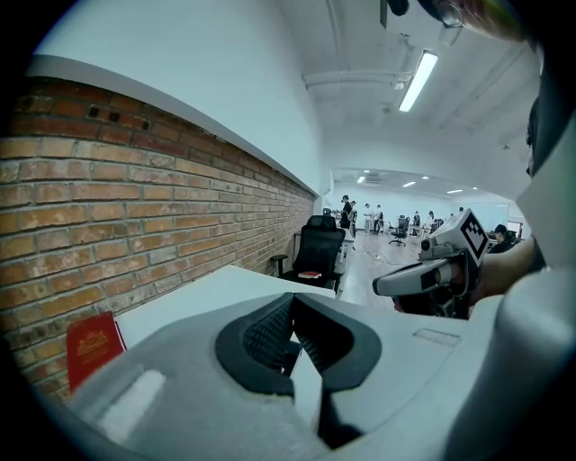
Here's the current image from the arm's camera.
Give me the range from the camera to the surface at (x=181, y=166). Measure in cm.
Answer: 43.0 centimetres.
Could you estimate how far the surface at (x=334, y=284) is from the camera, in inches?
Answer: 45.7 inches.
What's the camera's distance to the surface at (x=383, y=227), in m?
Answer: 4.421 metres.
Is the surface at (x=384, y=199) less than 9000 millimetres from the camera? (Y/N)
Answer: Y.
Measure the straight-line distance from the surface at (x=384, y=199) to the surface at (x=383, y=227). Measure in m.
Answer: 1.026 metres.
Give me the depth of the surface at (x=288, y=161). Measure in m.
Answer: 1.098 metres.
